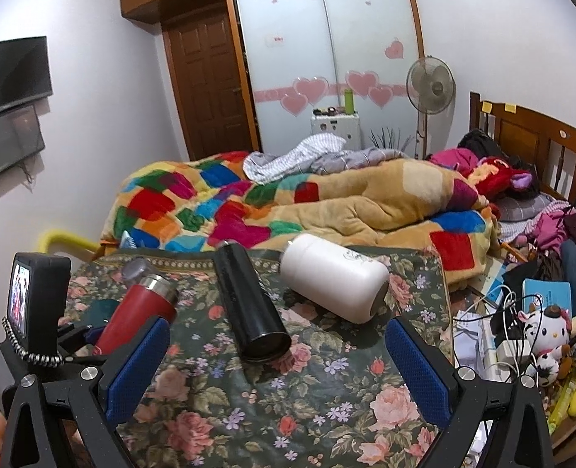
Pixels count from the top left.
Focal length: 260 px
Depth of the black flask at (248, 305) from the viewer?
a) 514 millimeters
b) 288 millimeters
b
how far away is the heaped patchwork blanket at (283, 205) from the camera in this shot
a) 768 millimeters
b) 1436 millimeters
a
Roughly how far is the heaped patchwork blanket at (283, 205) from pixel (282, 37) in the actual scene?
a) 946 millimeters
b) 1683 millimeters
b
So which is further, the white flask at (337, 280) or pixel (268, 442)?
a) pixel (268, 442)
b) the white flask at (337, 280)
b
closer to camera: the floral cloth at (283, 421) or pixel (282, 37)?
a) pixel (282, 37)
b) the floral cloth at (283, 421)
b
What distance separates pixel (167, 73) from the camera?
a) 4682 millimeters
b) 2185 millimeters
b
